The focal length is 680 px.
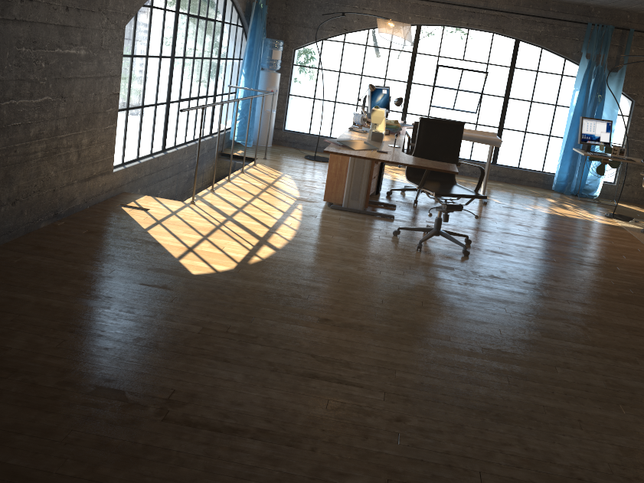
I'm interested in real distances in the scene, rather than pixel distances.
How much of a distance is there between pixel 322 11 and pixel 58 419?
7.66 m

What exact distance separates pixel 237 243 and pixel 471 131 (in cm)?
404

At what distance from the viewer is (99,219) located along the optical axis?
4947mm

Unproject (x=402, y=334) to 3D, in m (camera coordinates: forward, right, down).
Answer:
(3.68, 0.43, 0.50)

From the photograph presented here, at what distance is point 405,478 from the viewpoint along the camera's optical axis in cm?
245

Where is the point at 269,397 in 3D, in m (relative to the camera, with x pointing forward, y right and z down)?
(2.86, -0.22, 0.64)

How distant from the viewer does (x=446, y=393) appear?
311cm

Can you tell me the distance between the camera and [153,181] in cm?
645

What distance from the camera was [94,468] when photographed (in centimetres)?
229

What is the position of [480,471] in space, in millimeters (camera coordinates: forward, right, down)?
(2559, 587, 845)

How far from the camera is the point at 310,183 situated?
7316mm

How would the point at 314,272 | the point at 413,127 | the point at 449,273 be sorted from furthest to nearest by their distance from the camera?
the point at 413,127 → the point at 449,273 → the point at 314,272

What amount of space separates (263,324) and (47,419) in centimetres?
126

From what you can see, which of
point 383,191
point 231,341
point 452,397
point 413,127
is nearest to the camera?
point 452,397

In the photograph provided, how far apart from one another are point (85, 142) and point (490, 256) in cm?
324

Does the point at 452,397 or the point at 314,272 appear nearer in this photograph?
the point at 452,397

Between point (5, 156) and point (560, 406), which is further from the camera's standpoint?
point (5, 156)

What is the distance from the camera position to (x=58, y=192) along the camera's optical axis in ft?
15.5

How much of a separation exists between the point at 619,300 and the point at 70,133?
4.04 meters

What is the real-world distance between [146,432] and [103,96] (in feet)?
10.7

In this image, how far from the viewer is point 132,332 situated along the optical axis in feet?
10.7

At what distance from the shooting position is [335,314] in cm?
382

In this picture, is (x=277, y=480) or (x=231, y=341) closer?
(x=277, y=480)
